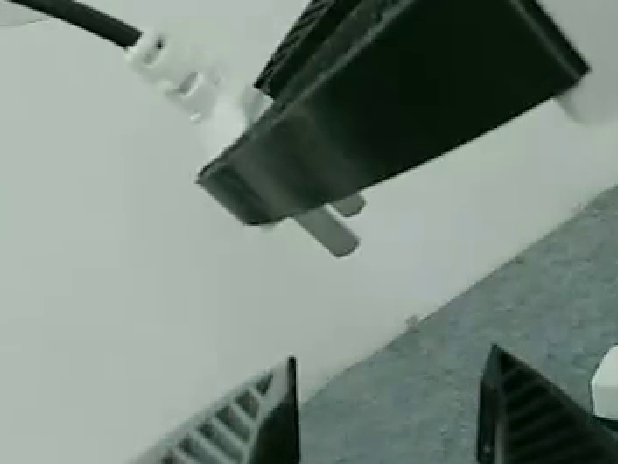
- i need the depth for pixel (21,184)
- 0.514 m, roughly.
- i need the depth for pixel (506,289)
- 0.711 m, roughly.
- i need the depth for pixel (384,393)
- 0.608 m, roughly.
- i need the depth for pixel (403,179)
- 0.685 m, roughly.
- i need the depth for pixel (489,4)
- 0.097 m, roughly.
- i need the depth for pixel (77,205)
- 0.534 m, roughly.
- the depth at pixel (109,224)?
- Close to 0.546 m.
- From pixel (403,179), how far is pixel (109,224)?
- Best guess: 0.260 m.
